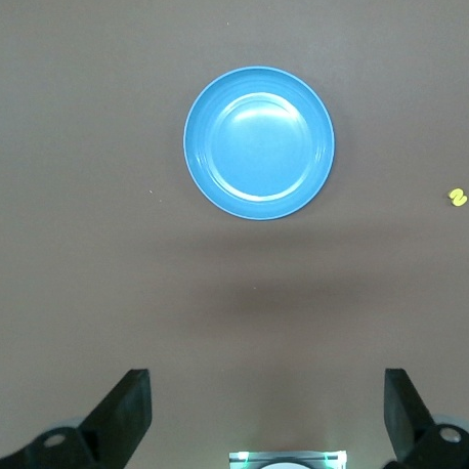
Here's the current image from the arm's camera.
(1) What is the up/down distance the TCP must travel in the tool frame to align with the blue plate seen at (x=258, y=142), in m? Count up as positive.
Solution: 0.144
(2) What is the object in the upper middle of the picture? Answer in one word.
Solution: Plate
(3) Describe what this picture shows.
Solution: A robot gripper's two black fingers reach in from the bottom over a grey-brown surface holding a round blue plate, a small yellow object at the right edge, and a partly visible pale item at the bottom.
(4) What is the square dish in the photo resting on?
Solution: The dish is round, not square, and it rests on a plain grey-brown surface.
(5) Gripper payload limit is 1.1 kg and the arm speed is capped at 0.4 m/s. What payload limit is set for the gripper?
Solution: 1.1 kg
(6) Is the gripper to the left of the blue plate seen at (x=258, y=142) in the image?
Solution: No.
